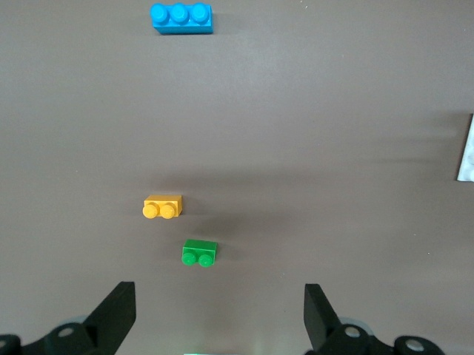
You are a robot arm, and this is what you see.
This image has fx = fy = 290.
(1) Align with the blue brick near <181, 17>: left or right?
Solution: left
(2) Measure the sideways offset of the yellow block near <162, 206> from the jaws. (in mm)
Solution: left by 132
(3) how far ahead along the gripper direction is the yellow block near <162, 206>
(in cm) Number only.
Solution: 36.5
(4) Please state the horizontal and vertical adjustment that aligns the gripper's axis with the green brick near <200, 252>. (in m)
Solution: left by 0.064, then down by 0.107
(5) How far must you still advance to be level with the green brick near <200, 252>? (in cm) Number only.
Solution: 37.2
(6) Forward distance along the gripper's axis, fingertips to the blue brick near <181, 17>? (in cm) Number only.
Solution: 30.9
